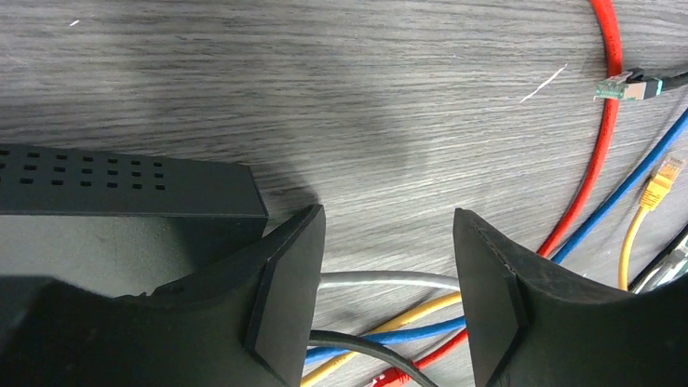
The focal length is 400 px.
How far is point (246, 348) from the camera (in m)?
0.071
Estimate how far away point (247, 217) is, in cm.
10.5
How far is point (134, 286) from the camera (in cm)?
10.0
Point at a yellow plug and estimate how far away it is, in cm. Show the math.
Location: (672, 164)
Opposite edges: (645, 207), (678, 156)
Size in pixels = √((678 − 645)² + (207 − 156)²) = 61 px
Real size ≈ 4.3 cm
Distance from the camera = focal length × real size ÷ size in pixels = 400 × 4.3 ÷ 61 = 28.2 cm
